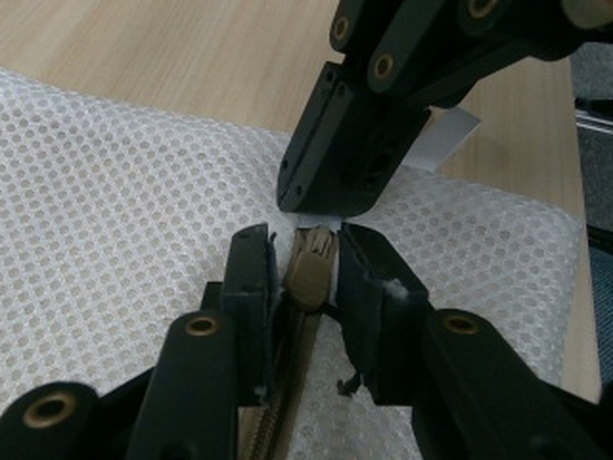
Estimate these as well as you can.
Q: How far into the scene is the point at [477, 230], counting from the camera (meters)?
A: about 0.122 m
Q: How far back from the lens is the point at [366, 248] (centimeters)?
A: about 8.5 cm
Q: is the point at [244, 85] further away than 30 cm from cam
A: nope
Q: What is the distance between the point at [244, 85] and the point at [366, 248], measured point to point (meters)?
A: about 0.093 m
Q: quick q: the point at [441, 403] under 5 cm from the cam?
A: nope
